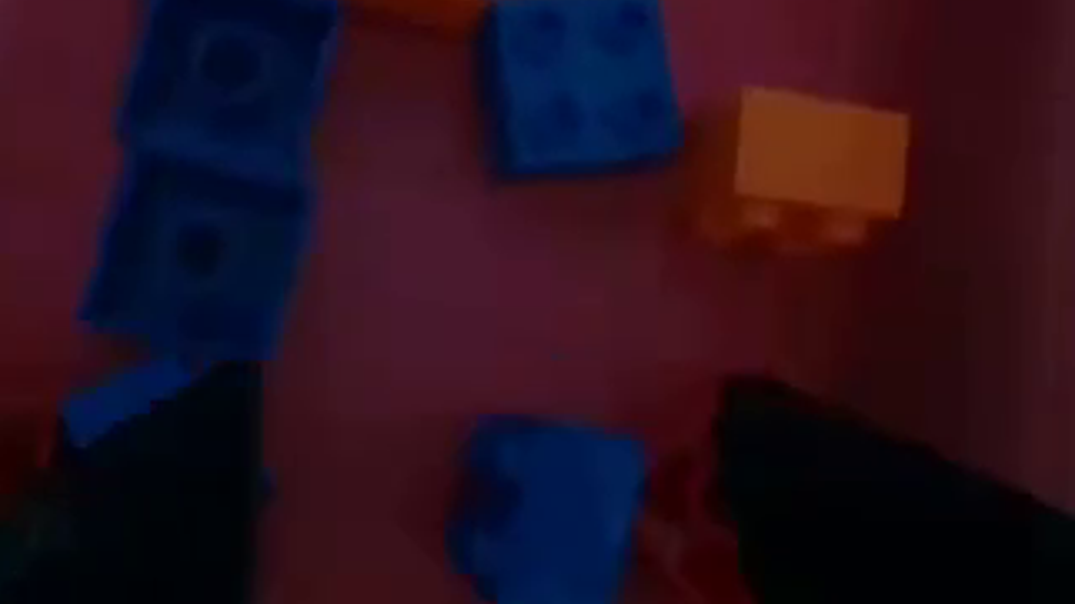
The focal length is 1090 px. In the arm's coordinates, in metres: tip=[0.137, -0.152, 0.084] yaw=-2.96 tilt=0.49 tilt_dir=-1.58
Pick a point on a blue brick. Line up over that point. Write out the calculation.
Blue brick: pixel (542, 522)
Spot straight below the gripper: (400, 378)
Error right in the image ≈ 0.020 m
Error up in the image ≈ -0.022 m
Image right, in the arm's axes = (cos(yaw), sin(yaw)) = (cos(-2.96), sin(-2.96)) = (-0.984, -0.181)
Image up, in the arm's axes = (-sin(yaw), cos(yaw)) = (0.181, -0.984)
Move = error right · image right + error up · image up = 0.020 · (-0.984, -0.181) + (-0.022) · (0.181, -0.984) = (-0.024, 0.018) m
Target = tip + move = (0.137, -0.152) + (-0.024, 0.018) = (0.113, -0.134) m
Length of the move = √((-0.024)² + 0.018²) = 0.030 m
Lined up already (within 0.02 m)? 0.030 ≥ 0.02, so no
